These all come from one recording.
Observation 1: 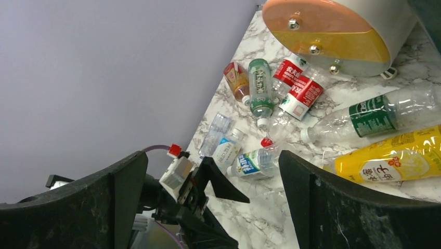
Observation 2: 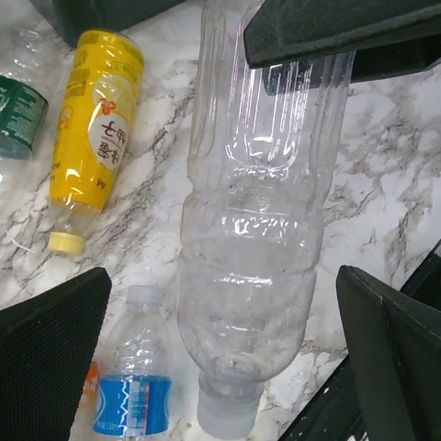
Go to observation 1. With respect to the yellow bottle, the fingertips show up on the left side of the frame.
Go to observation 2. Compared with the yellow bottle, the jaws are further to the right in the image.
